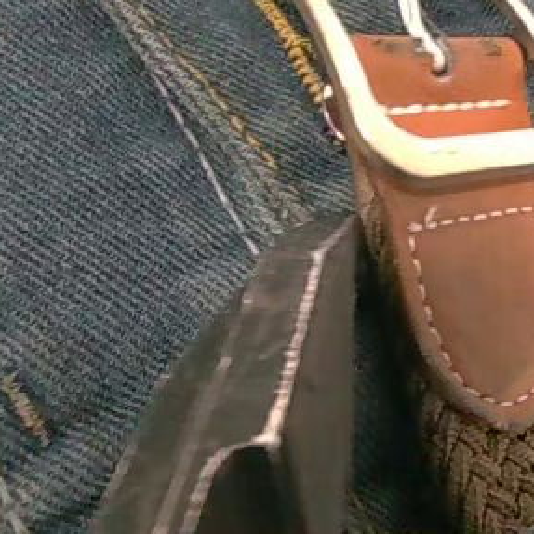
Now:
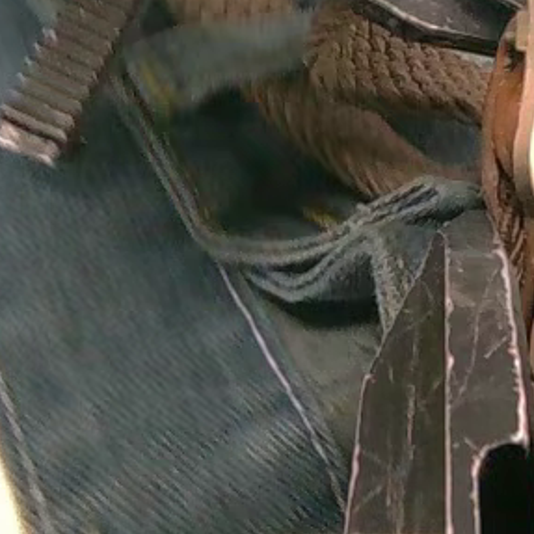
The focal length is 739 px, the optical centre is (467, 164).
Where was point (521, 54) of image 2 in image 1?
moved
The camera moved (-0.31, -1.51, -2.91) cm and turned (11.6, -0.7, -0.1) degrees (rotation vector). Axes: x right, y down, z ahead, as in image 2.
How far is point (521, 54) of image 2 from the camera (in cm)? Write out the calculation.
Match in image 1: it moved, so can't triangulate
Estimated depth ≈ 9.8 cm
